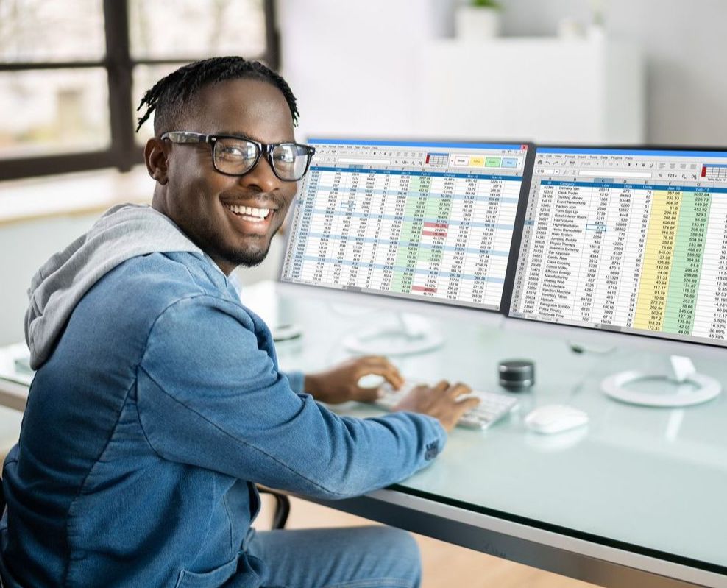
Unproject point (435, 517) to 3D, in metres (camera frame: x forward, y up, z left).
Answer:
(1.31, -0.31, -0.10)

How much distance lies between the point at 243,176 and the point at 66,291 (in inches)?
11.8

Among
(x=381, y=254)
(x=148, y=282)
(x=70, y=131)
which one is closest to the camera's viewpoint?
(x=148, y=282)

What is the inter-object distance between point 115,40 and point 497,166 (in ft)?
8.15

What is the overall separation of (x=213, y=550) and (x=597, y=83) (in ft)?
9.76

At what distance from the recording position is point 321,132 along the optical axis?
4594mm

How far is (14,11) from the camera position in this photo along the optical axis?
3.43 m

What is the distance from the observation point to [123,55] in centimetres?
378

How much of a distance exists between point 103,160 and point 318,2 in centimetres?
135

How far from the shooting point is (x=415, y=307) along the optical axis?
182cm

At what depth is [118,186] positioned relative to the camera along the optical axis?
11.9ft

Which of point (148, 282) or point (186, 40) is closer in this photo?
point (148, 282)

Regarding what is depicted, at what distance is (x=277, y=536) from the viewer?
1.61 m

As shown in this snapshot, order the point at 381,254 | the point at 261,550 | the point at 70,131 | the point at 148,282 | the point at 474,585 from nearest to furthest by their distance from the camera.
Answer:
the point at 148,282 < the point at 261,550 < the point at 381,254 < the point at 474,585 < the point at 70,131

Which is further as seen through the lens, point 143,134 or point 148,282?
point 143,134

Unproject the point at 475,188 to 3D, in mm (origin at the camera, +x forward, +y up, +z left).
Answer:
(1786, 201, -215)

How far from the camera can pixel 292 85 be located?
4.61 m

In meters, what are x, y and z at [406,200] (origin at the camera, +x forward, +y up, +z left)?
(1.86, 0.19, -0.09)

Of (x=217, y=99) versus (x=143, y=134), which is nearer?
(x=217, y=99)

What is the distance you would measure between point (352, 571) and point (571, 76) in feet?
9.15

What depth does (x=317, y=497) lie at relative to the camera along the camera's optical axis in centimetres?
130

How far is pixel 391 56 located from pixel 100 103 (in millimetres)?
1361

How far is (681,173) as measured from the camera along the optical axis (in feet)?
5.18
